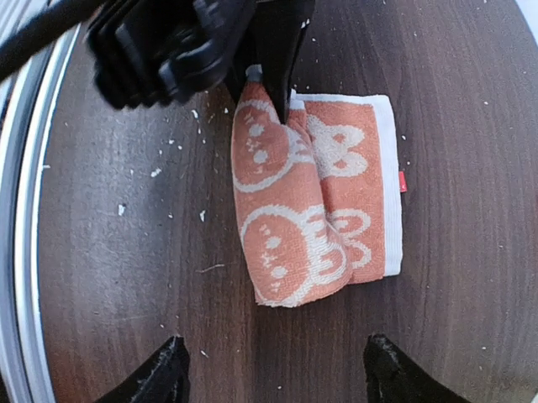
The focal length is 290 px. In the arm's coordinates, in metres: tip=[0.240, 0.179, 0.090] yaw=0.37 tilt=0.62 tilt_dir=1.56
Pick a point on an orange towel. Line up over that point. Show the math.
Orange towel: at (316, 188)
Where the gripper would land: (244, 306)
Error right in the image ≈ 0.028 m
Error up in the image ≈ 0.066 m
Image right, in the arm's axes = (cos(yaw), sin(yaw)) = (cos(0.37), sin(0.37)) = (0.932, 0.362)
Image up, in the arm's axes = (-sin(yaw), cos(yaw)) = (-0.362, 0.932)
Move = error right · image right + error up · image up = 0.028 · (0.932, 0.362) + 0.066 · (-0.362, 0.932) = (0.002, 0.072) m
Target = tip + move = (0.240, 0.179) + (0.002, 0.072) = (0.242, 0.251) m
Distance to move = √(0.002² + 0.072²) = 0.072 m
Lined up before moving (within 0.02 m)? 0.072 ≥ 0.02, so no
